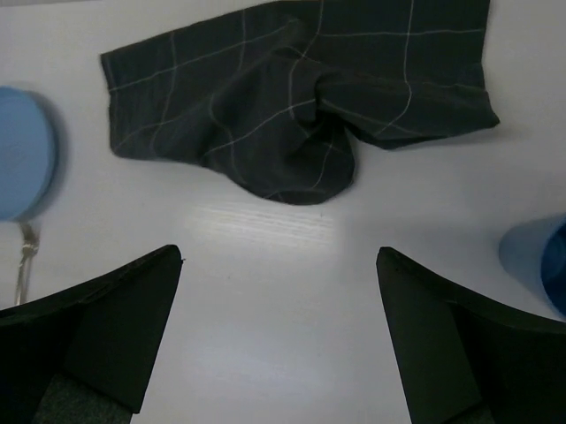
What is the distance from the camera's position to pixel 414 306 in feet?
0.347

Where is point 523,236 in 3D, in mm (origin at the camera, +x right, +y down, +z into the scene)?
(196, 23, 289)

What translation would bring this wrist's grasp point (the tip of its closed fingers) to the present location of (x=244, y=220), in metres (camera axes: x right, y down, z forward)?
(-0.049, -0.006, 0.265)

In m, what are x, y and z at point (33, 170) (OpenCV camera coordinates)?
(-0.373, -0.056, 0.496)

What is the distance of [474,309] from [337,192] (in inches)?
11.58

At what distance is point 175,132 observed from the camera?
374 mm

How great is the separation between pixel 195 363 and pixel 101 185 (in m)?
0.267

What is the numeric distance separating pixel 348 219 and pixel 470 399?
0.311 meters

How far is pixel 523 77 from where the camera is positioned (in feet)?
1.110

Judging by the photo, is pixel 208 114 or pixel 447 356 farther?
pixel 208 114

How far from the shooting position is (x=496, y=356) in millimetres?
63

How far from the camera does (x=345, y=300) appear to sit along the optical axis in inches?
15.03

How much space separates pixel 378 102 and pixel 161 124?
0.258m

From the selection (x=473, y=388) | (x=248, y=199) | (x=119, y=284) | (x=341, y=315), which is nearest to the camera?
(x=473, y=388)

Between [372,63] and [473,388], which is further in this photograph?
[372,63]

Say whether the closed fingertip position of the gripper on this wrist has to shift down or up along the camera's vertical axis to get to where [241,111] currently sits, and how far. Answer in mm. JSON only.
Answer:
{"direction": "up", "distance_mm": 113}

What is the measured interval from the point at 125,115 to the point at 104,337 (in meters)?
0.422

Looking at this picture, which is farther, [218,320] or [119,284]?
[218,320]

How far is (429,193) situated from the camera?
0.361 m

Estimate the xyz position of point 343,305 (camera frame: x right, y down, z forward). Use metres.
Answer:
(0.058, 0.106, 0.382)

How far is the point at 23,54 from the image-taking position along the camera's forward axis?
50.5cm

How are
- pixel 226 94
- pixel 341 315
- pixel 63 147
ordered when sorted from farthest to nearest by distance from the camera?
pixel 63 147, pixel 341 315, pixel 226 94

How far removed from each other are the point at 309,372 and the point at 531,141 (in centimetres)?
33.5

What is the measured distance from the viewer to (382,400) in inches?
14.47

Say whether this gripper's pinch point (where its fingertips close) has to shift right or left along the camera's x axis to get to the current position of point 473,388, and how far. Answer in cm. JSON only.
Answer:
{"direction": "right", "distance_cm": 4.4}

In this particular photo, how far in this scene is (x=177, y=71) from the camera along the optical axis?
1.388 ft

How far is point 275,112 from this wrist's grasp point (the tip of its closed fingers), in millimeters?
183
